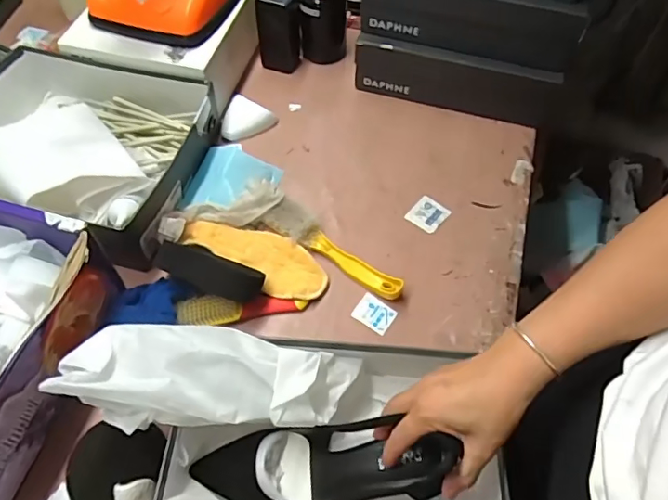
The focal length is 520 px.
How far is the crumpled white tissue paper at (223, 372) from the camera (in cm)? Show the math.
Edges: (39, 386), (362, 372)
Real size ≈ 29.5 cm
Size in pixels = √((362 − 39)² + (386 − 372)²) = 323 px
Depth = focal length × real size / size in pixels = 520 × 29.5 / 323 = 47.5 cm
